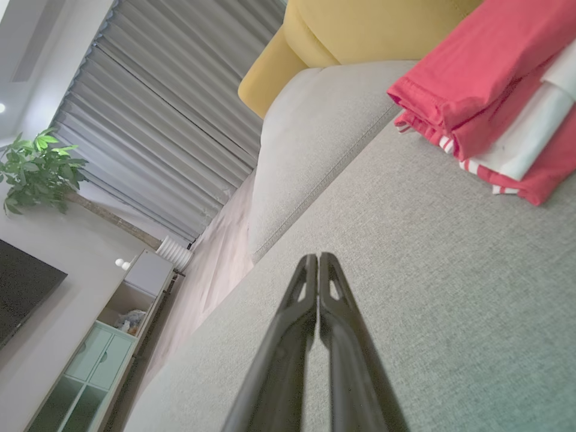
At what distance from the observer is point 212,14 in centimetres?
319.4

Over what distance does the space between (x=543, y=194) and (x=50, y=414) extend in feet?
8.28

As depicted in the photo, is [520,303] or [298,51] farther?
[298,51]

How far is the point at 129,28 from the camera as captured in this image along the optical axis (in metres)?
3.21

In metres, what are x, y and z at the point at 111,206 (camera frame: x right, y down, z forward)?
(-2.107, -0.104, 3.732)

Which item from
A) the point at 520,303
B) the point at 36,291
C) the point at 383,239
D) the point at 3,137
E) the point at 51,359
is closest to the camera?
the point at 520,303

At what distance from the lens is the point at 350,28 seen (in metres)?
0.87

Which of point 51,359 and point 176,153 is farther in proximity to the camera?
point 176,153

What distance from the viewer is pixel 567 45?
0.13m

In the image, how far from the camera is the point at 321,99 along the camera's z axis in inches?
34.65

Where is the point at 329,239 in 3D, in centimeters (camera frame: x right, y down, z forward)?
(4.2, 2.4, 29.3)

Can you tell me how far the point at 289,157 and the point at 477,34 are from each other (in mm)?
573

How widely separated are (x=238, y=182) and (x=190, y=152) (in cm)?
65.0

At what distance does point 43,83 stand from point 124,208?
4.958 ft

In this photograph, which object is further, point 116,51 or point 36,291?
point 116,51

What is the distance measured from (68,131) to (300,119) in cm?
367.6

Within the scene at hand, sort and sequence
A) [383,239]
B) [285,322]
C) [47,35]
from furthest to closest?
1. [47,35]
2. [383,239]
3. [285,322]

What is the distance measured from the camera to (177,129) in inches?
142.07

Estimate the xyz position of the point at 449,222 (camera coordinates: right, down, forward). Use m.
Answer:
(0.104, 0.004, 0.182)

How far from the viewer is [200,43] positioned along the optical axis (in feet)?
10.78

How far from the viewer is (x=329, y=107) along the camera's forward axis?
2.432 feet

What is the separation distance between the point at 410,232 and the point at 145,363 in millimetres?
2678

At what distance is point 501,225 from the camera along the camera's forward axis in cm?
15.3
